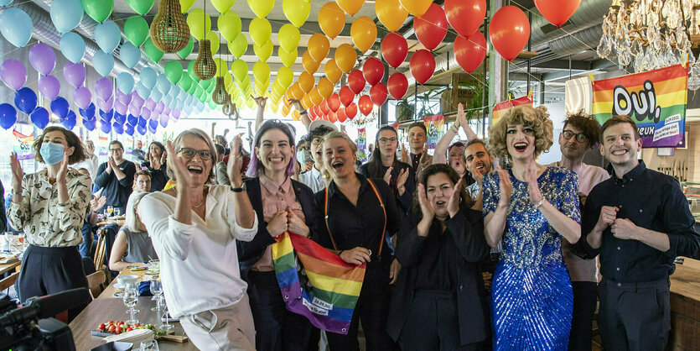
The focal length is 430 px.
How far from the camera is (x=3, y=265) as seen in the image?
391cm

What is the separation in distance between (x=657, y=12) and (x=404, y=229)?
436cm

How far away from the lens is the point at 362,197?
8.41 feet

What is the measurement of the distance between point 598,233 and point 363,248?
1224 millimetres

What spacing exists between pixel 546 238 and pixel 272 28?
30.4ft

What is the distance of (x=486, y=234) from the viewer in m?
2.20

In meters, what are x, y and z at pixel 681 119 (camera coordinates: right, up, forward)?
(2.31, 0.39, 2.98)

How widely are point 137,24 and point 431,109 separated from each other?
8.97 meters

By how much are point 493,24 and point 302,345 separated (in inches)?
147

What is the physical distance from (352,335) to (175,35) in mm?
3499

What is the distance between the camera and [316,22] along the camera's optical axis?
10586 millimetres

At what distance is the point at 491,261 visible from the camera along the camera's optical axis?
8.13 feet

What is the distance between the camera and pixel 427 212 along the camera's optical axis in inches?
88.3

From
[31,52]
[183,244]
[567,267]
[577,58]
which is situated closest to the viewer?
[183,244]

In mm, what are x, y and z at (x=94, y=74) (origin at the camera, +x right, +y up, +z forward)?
(-8108, 3203, 13594)

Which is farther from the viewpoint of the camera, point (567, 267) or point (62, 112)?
point (62, 112)

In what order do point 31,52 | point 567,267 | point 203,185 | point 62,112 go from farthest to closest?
point 62,112
point 31,52
point 567,267
point 203,185

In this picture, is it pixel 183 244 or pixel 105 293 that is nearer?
pixel 183 244

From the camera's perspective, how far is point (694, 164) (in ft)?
30.3

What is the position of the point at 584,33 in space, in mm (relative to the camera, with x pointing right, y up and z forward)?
(4126, 2498, 7535)

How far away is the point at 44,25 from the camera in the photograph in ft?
23.3

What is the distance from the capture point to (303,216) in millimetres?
2434
